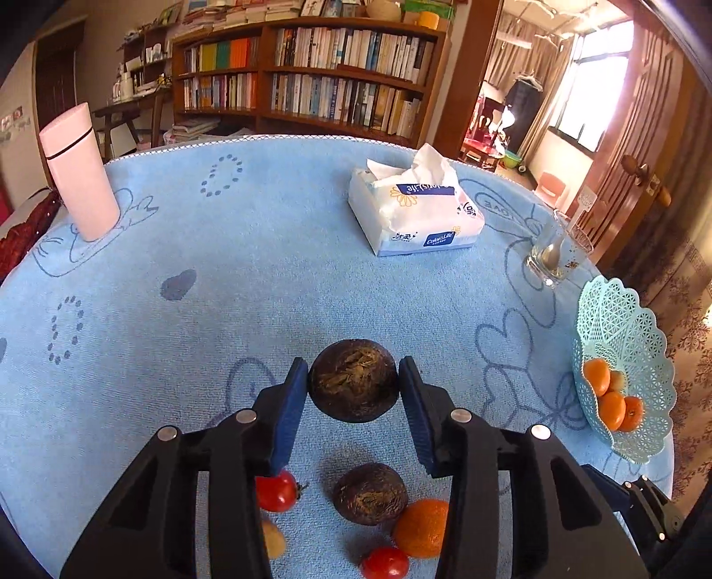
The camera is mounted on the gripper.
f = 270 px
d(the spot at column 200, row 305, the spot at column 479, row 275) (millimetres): 259
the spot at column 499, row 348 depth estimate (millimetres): 209
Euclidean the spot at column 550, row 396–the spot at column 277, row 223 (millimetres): 306
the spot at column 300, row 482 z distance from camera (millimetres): 132
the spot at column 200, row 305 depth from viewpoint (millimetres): 187
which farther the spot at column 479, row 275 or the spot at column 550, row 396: spot at column 479, row 275
